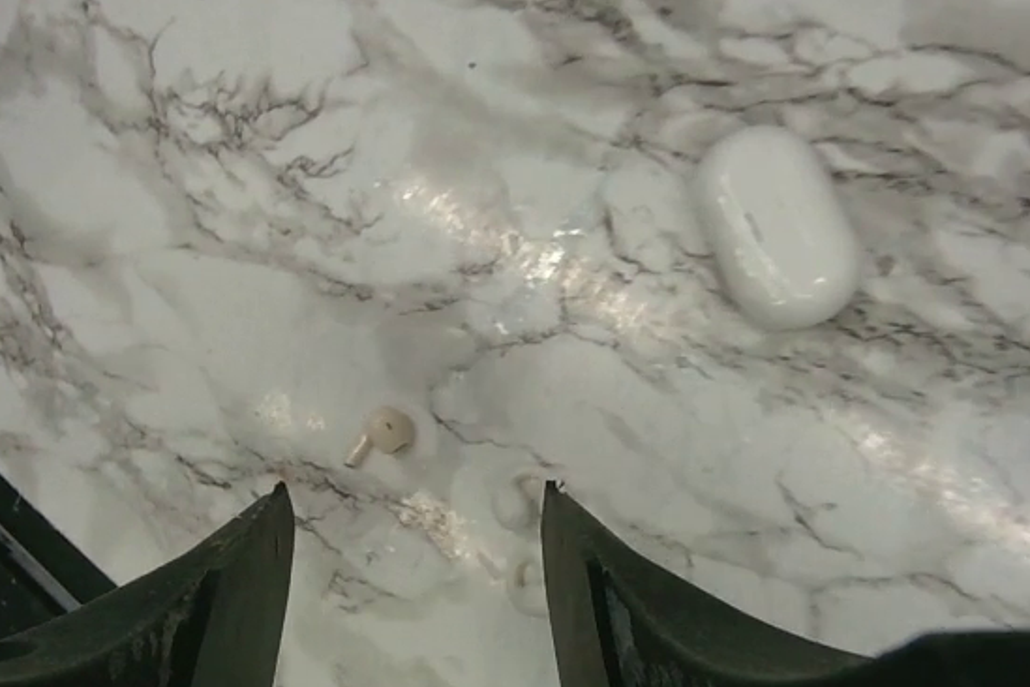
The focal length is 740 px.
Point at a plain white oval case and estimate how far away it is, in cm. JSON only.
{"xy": [775, 226], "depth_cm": 22.7}
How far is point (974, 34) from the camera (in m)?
0.232
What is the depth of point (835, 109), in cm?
24.4
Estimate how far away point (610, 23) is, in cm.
26.9
